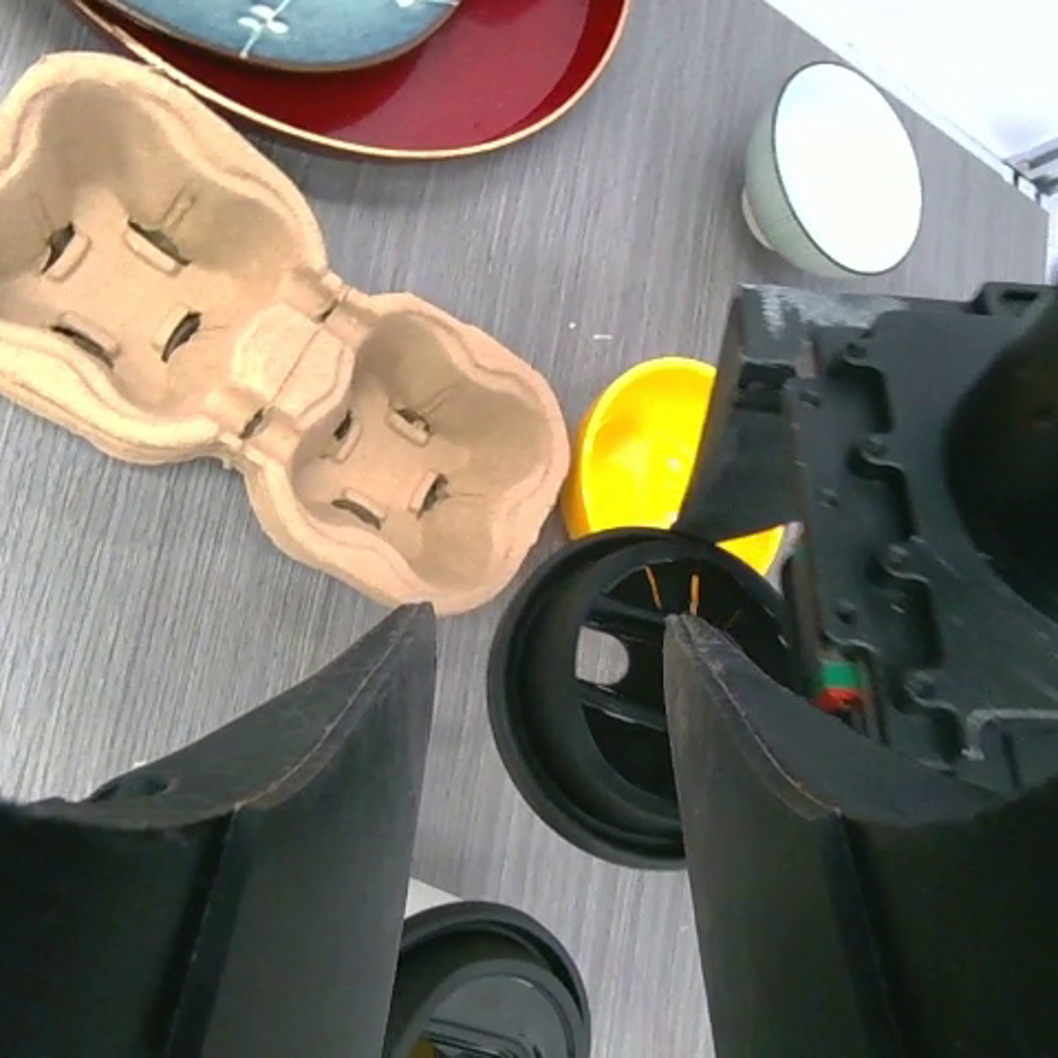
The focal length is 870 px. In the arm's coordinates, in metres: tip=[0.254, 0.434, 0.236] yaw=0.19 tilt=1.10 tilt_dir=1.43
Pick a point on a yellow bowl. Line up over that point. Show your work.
Yellow bowl: pixel (638, 439)
Where the gripper would land: (249, 632)
Error right in the image: about 0.160 m
Error up in the image: about 0.090 m
Image right, in the arm's axes = (cos(yaw), sin(yaw)) = (cos(0.19), sin(0.19)) = (0.982, 0.189)
Image up, in the arm's axes = (-sin(yaw), cos(yaw)) = (-0.189, 0.982)
Move = error right * image right + error up * image up = 0.160 * (0.982, 0.189) + 0.090 * (-0.189, 0.982) = (0.140, 0.119) m
Goal = tip + move = (0.254, 0.434) + (0.140, 0.119) = (0.394, 0.553) m
Length of the move = sqrt(0.140^2 + 0.119^2) = 0.184 m
Already lined up (within 0.02 m)? 0.184 >= 0.02, so no
